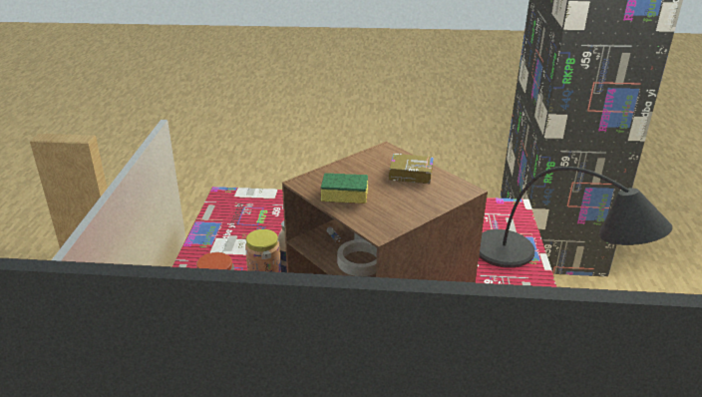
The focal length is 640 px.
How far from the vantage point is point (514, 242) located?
164.6 centimetres

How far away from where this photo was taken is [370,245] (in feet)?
4.48

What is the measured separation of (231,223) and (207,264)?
1.229 feet

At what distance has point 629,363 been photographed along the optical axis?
664 millimetres

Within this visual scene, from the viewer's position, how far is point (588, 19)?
2.08 meters

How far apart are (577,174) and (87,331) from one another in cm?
204.1

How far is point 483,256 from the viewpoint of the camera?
1.60 metres

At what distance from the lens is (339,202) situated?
4.161ft

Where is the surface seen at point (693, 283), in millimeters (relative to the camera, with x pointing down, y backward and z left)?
(340, -2587, -1362)

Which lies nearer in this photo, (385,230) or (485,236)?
(385,230)

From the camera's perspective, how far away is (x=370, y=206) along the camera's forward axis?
1.26 metres

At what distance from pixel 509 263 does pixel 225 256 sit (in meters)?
0.69

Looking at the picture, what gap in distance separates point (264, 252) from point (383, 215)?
0.34 m

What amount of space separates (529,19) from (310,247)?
1709 millimetres

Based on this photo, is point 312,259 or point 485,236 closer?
point 312,259

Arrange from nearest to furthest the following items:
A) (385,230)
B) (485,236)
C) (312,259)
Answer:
(385,230) < (312,259) < (485,236)

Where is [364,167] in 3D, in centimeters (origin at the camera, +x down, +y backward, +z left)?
(-6.9, -139.6, -2.9)

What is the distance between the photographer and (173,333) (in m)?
0.69

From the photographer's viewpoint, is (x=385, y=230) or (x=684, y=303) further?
(x=385, y=230)

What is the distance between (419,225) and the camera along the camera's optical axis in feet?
3.94

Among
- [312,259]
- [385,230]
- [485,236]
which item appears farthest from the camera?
[485,236]

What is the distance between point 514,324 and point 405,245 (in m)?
0.55

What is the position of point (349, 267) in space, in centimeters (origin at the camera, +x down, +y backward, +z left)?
(14.2, -130.2, 0.3)
